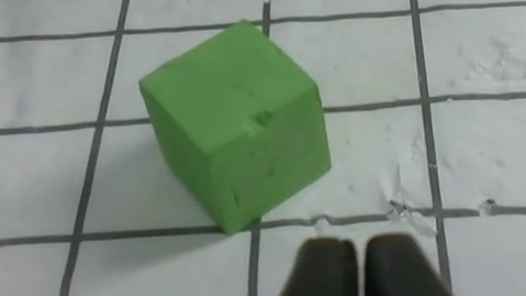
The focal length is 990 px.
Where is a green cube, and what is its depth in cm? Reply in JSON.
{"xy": [233, 102], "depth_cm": 25.1}
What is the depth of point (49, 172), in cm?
28.9
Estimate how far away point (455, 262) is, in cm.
25.5
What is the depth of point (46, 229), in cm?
27.4
